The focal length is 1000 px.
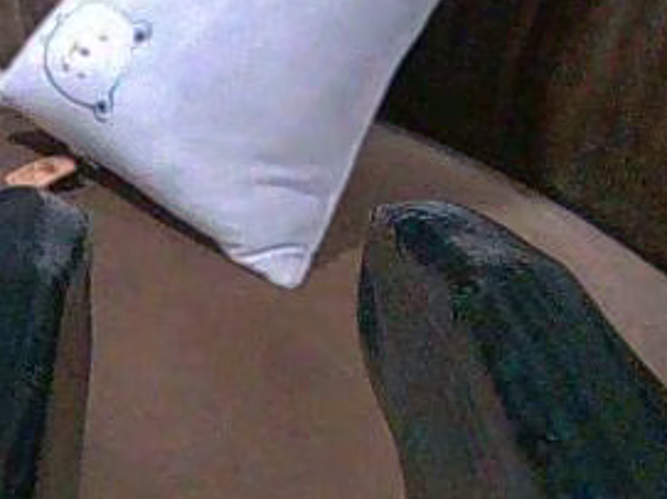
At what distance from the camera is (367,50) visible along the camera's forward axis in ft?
2.090

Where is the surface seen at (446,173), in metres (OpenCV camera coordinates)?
(0.086, -0.060, 0.796)

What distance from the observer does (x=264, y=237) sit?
650mm

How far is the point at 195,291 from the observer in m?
0.648

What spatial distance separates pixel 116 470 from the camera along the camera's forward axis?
1.826ft

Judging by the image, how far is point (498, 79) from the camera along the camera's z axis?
77.5 cm

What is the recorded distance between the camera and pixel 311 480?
0.568 m

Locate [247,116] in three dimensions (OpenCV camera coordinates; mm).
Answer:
(-55, -84, 630)

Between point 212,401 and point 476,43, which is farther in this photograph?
point 476,43

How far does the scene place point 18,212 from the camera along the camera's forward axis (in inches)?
3.43

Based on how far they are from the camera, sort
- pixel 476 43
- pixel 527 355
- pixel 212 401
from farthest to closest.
pixel 476 43 > pixel 212 401 > pixel 527 355

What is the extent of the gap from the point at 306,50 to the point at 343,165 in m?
0.084

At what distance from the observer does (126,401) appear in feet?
1.922

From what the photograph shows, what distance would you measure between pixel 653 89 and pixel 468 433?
671 millimetres

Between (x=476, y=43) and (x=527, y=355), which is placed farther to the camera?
(x=476, y=43)

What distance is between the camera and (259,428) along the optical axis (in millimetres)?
584

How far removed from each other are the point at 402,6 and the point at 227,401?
0.270 metres

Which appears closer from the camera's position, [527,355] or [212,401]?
[527,355]

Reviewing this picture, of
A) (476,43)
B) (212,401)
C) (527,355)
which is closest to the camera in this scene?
(527,355)

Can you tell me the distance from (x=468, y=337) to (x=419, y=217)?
21 millimetres

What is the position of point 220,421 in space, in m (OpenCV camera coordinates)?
(-0.066, 0.100, 0.584)

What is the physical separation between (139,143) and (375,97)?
159 millimetres

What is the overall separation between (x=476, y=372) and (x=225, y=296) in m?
0.581
